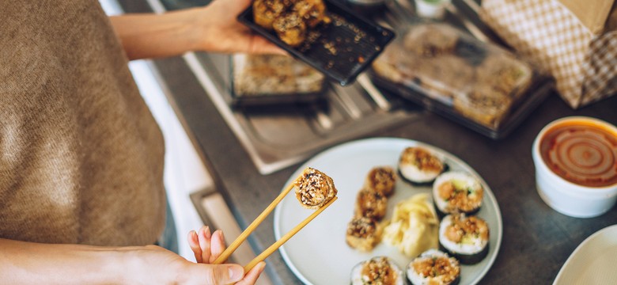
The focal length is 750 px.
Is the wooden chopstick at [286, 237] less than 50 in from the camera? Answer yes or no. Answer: yes
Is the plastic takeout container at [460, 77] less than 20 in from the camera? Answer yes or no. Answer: no
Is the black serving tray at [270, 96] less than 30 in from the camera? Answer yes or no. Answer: no
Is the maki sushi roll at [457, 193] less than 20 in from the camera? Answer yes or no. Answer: no
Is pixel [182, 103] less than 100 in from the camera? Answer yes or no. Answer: yes
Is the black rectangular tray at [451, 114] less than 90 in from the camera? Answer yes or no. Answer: yes
